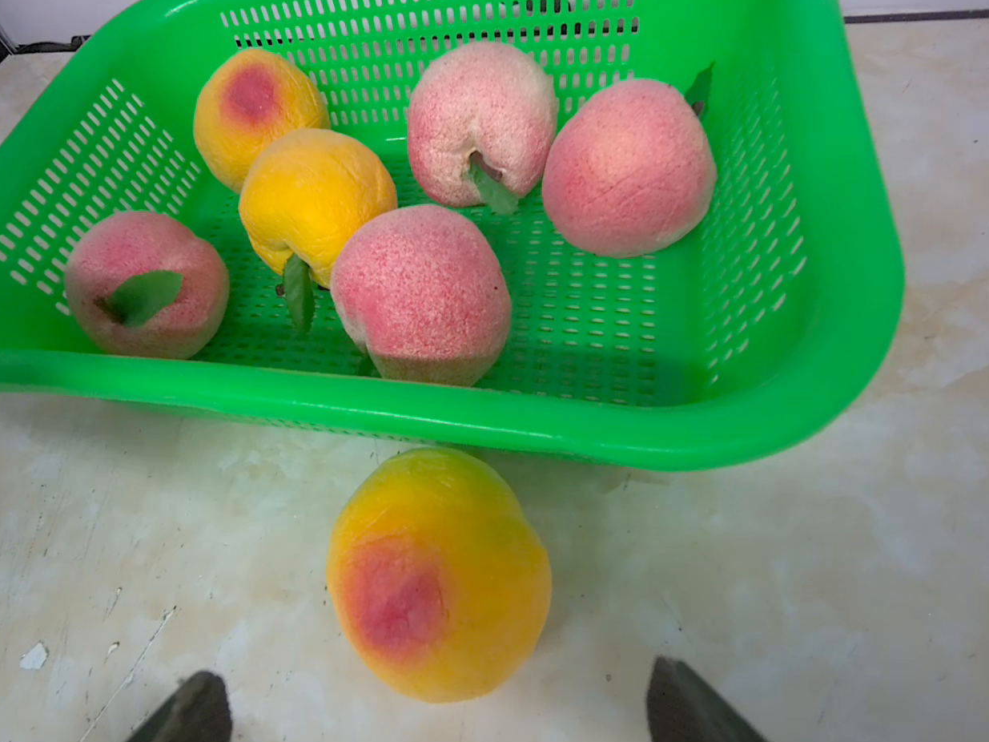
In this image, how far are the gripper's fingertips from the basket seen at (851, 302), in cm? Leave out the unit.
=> 14.3
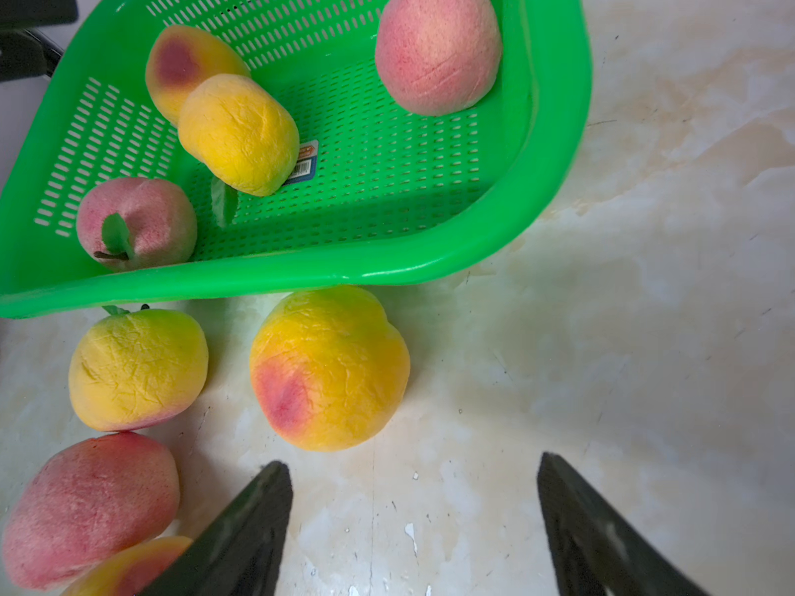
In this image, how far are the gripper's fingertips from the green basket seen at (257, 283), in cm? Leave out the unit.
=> 9.0
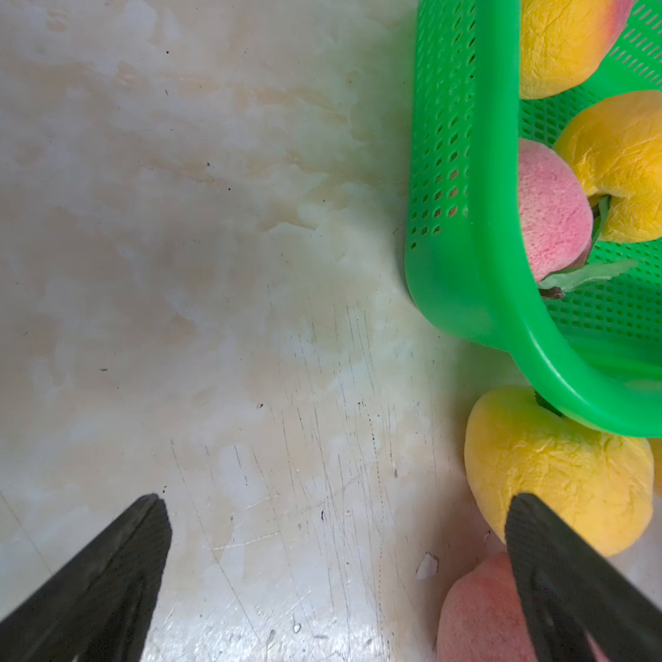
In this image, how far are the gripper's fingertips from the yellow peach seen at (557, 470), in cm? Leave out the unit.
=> 10.5
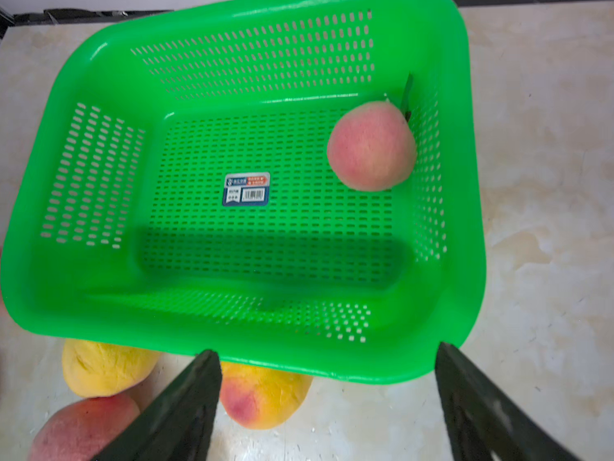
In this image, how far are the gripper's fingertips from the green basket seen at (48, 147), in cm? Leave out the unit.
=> 33.0
